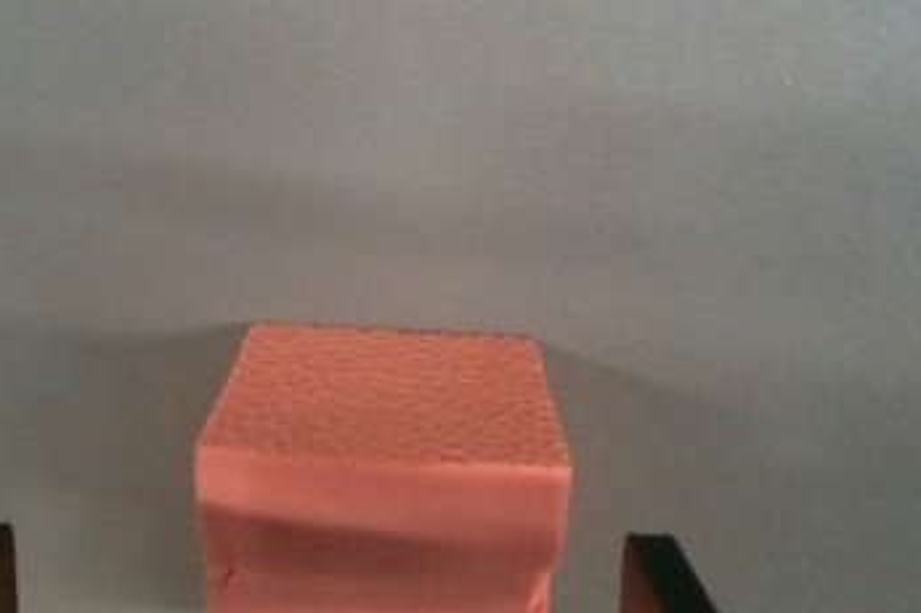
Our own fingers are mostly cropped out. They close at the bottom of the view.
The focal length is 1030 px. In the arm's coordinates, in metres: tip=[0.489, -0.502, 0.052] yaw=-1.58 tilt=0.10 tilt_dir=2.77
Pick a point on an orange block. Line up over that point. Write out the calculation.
Orange block: at (378, 574)
Spot straight below the gripper: (320, 591)
Error right in the image ~ 0.009 m
Error up in the image ~ 0.003 m
Image right, in the arm's axes = (cos(yaw), sin(yaw)) = (cos(-1.58), sin(-1.58)) = (-0.009, -1.000)
Image up, in the arm's axes = (-sin(yaw), cos(yaw)) = (1.000, -0.009)
Move = error right * image right + error up * image up = 0.009 * (-0.009, -1.000) + 0.003 * (1.000, -0.009) = (0.003, -0.009) m
New position = tip + move = (0.489, -0.502) + (0.003, -0.009) = (0.492, -0.511) m
Length of the move = sqrt(0.003**2 + (-0.009)**2) = 0.009 m
Already lined up (within 0.02 m)? 0.009 < 0.02, so yes
